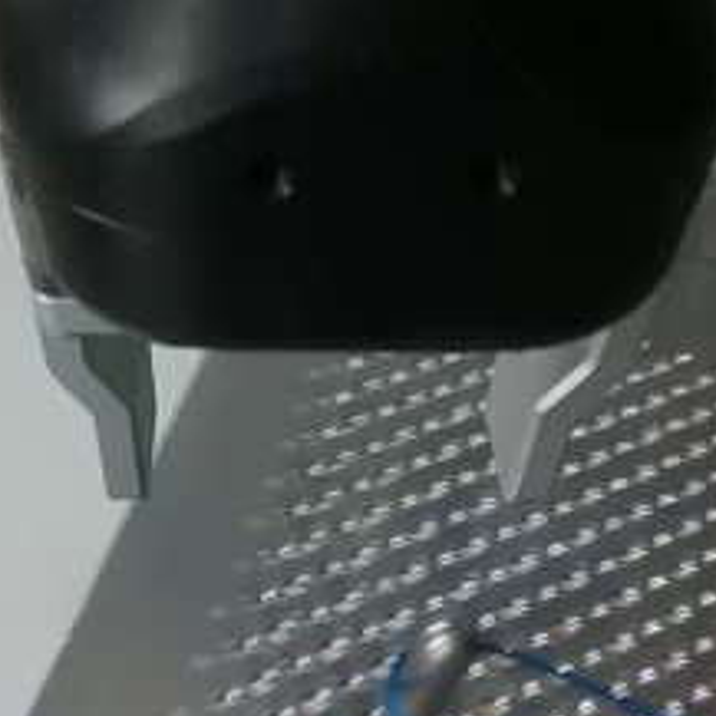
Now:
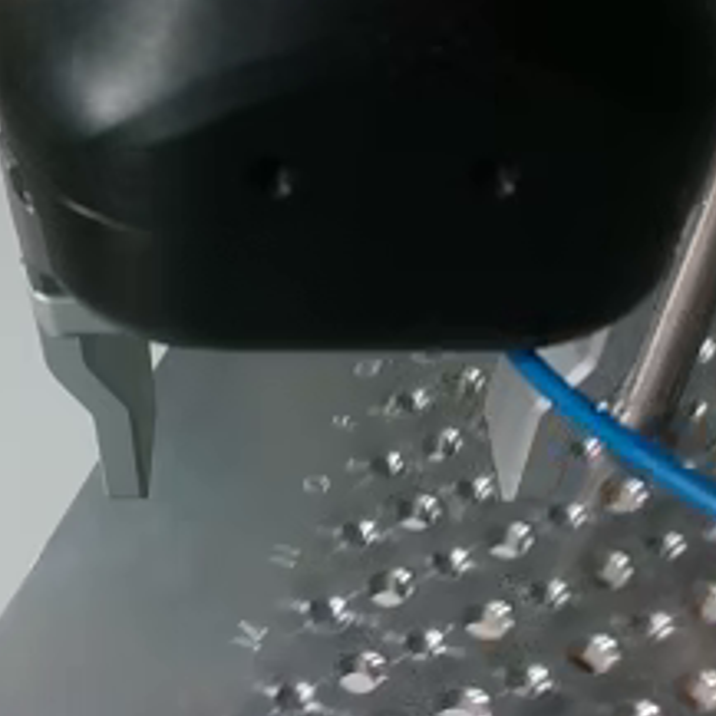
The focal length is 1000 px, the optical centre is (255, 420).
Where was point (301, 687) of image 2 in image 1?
out of view
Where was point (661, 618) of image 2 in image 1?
out of view
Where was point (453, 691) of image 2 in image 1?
out of view
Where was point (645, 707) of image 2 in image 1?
out of view
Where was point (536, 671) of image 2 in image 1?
out of view
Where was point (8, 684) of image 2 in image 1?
out of view
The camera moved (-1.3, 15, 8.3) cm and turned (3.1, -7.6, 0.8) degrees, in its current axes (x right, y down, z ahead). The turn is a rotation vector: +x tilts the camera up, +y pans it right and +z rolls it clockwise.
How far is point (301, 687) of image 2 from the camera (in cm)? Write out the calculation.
In image 1: out of view, so can't triangulate
Estimated depth ≈ 19.4 cm
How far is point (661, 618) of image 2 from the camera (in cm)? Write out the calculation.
In image 1: out of view, so can't triangulate
Estimated depth ≈ 20.1 cm
